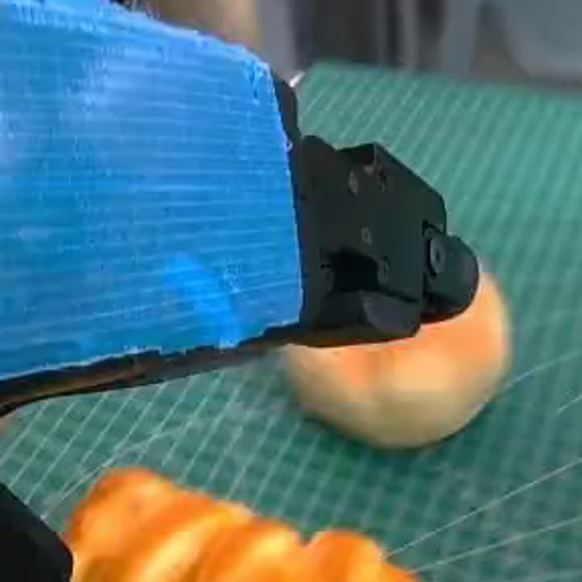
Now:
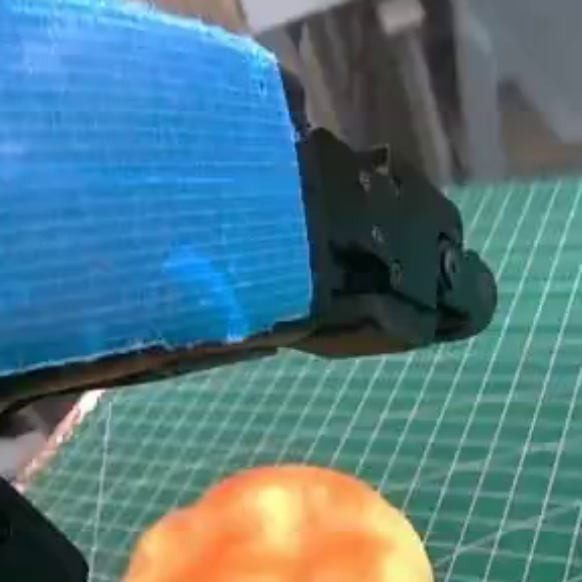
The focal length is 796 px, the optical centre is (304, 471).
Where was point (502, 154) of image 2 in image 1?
[469, 73]
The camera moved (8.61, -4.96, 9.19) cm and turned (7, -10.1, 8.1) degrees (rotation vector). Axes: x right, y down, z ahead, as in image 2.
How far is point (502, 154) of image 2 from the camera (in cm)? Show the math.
Match in image 1: (469, 73)
Lens distortion: small
Corrected for the turn = (469, 73) rotated by (-7, 10.1, -8.1) degrees = (557, 144)
Disparity in x = 557 - 502 = 55 px
Pixels from centre = 557 - 304 = 253 px
Depth = (focal length · move right - pixels from centre · move ahead) / disparity = (796 · 8.61 - 253 · 9.19) / 55 = (6853.56 - 2325.07) / 55 = 4528.49 / 55 = 82.3 cm
